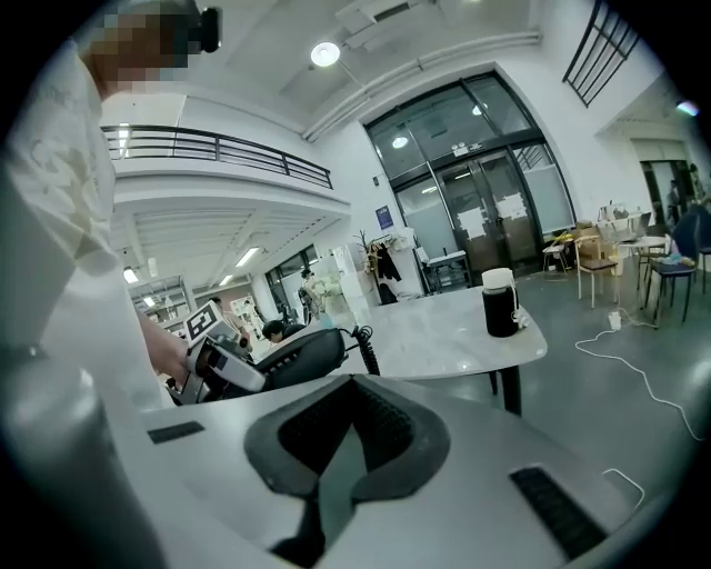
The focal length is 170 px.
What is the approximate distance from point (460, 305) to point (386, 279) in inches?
118.85

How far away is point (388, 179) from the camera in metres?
3.323

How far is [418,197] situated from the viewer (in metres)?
3.234

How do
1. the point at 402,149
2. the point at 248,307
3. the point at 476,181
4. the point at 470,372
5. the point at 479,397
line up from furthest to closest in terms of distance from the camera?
the point at 248,307, the point at 402,149, the point at 476,181, the point at 479,397, the point at 470,372

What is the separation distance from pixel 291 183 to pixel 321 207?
73.6 centimetres

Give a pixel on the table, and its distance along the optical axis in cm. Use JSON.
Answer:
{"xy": [444, 333], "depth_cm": 44.7}

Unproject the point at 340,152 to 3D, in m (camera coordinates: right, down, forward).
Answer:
(-0.370, -3.294, 3.437)

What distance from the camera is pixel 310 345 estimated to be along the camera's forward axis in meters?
0.203

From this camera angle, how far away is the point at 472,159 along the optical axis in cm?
243.5

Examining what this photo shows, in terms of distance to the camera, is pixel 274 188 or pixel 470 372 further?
pixel 274 188

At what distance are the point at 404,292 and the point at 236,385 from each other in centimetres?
357.3

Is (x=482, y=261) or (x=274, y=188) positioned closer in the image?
(x=274, y=188)

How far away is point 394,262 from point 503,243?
7.342 feet

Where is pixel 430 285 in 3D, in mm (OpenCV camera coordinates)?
(1614, -66, 3453)

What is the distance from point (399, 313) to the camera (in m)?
0.782

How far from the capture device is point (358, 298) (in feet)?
11.430

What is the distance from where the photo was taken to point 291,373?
0.599 feet

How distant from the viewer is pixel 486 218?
8.647 feet
